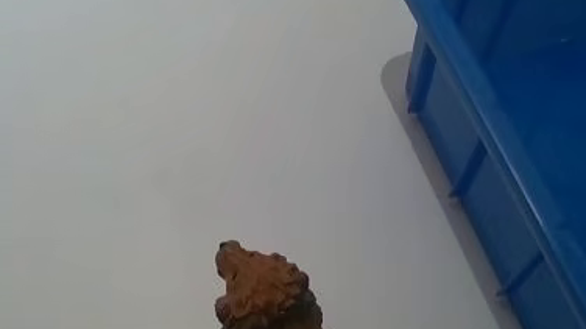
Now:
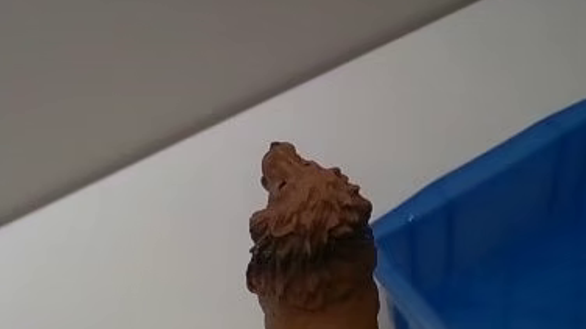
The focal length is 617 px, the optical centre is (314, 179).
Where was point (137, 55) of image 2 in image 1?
out of view
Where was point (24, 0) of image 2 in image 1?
out of view
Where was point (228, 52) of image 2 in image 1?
out of view
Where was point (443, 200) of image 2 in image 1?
out of view
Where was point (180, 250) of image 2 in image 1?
out of view
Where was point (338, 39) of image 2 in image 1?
out of view
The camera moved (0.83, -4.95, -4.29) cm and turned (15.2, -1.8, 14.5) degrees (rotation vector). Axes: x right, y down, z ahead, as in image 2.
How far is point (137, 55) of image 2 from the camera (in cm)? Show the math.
In image 1: out of view, so can't triangulate
Estimated depth: about 39.3 cm
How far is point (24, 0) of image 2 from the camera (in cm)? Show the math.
In image 1: out of view, so can't triangulate
Estimated depth: about 33.9 cm
